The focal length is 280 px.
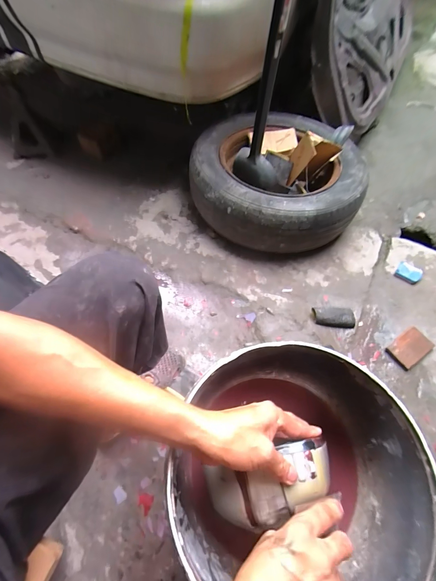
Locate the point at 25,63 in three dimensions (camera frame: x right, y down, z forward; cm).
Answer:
(-97.9, -115.7, 140.1)

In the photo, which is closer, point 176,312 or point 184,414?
point 184,414

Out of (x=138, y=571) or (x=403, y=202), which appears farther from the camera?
(x=403, y=202)

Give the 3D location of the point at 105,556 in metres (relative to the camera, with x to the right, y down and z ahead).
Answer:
(-0.219, 0.518, 0.536)

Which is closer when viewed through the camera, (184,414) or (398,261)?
(184,414)

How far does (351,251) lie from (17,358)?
941 millimetres

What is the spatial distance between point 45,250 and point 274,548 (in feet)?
3.247

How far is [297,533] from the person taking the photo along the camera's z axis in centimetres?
26.4

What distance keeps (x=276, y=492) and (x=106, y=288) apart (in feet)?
1.009

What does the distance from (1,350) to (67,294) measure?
8.8 centimetres

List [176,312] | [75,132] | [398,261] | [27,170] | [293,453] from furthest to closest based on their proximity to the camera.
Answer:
[75,132] > [27,170] > [398,261] > [176,312] > [293,453]

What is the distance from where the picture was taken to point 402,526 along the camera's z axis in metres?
0.335

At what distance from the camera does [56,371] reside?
26.0 cm

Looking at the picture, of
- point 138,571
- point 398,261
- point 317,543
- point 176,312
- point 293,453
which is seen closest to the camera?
point 317,543

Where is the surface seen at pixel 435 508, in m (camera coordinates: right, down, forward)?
(0.238, 0.238, 0.301)

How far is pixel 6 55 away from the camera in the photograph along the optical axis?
4.736 ft

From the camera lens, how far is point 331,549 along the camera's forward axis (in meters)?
0.263

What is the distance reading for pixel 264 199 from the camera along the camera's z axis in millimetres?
768

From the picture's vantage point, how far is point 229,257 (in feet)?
3.011

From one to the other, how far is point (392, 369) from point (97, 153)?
133.7 cm

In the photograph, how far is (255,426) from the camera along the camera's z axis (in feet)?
0.971

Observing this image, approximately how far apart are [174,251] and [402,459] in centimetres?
75.5

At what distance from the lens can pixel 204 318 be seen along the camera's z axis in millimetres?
816
